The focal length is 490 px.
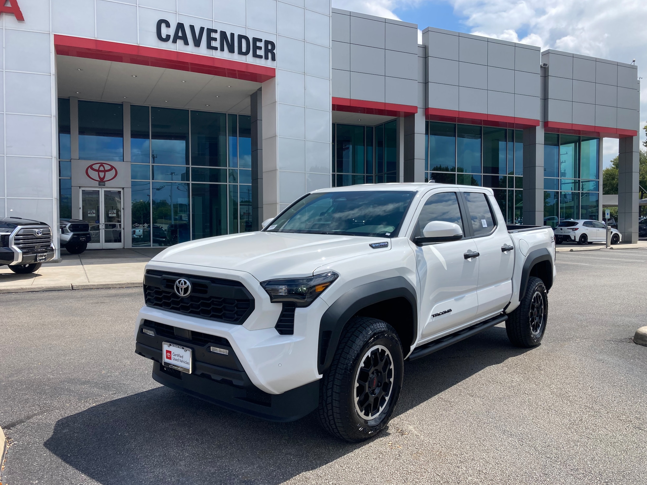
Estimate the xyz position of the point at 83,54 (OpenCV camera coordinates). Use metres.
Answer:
(-7.86, -6.14, 16.18)

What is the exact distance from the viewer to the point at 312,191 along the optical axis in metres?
5.33

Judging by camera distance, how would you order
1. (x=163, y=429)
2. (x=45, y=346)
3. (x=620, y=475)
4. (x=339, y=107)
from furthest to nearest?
(x=339, y=107) > (x=45, y=346) > (x=163, y=429) > (x=620, y=475)

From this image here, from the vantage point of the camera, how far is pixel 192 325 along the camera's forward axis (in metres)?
3.28

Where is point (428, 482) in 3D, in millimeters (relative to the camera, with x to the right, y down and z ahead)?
(623, 1432, 2949)

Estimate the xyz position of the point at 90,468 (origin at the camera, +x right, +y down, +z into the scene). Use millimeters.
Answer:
(-1449, 1409, 3083)

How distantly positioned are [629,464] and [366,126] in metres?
26.5

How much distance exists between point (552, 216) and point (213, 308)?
32.1 meters

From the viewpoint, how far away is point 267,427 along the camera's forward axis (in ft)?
12.2

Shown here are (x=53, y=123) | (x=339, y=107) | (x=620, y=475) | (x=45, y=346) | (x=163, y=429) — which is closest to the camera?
(x=620, y=475)

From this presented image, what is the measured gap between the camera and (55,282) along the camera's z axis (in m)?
11.0

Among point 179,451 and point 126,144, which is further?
point 126,144

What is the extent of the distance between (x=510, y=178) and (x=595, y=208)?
26.3 feet

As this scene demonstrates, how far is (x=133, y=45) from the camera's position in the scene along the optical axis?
16073 millimetres

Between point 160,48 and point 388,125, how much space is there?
45.1 feet

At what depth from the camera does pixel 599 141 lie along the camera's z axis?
105ft

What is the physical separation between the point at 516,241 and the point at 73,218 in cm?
2108

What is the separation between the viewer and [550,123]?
26637mm

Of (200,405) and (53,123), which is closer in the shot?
(200,405)

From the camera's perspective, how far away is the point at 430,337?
13.7 feet

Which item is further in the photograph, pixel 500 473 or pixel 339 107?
pixel 339 107

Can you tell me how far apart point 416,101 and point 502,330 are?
18178 mm

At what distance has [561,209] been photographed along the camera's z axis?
105ft
